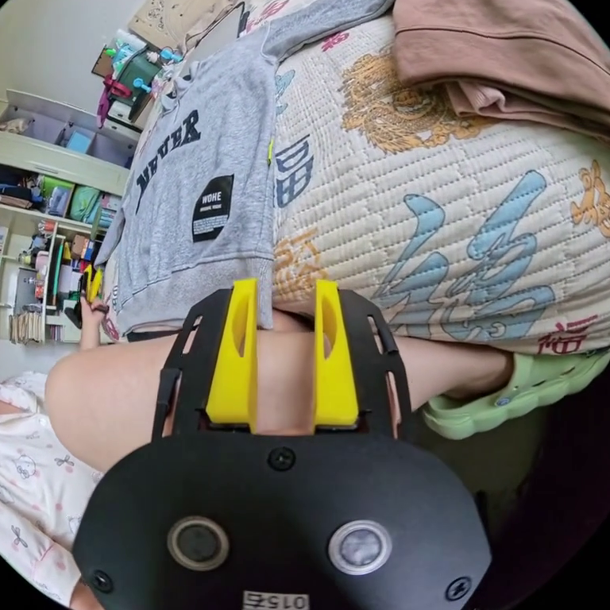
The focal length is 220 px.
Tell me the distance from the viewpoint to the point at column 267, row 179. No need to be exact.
Around 230 millimeters.

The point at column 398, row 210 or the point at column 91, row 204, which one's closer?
The point at column 398, row 210.

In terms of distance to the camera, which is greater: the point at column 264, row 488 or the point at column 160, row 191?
The point at column 160, row 191.

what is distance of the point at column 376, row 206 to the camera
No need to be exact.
Around 185 millimeters.

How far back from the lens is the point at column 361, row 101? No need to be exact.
Around 186 millimeters.

